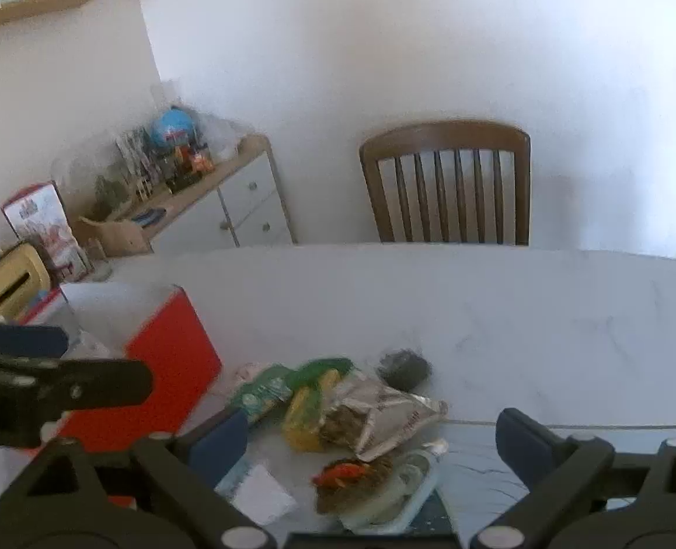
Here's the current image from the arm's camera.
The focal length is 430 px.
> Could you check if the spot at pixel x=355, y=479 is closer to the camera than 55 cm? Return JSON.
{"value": true}
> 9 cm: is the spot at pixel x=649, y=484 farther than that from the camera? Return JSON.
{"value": false}
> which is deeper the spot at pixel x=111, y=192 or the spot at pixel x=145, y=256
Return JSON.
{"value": "spot at pixel x=111, y=192"}
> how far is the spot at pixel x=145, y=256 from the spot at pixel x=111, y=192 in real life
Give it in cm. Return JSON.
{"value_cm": 32.1}
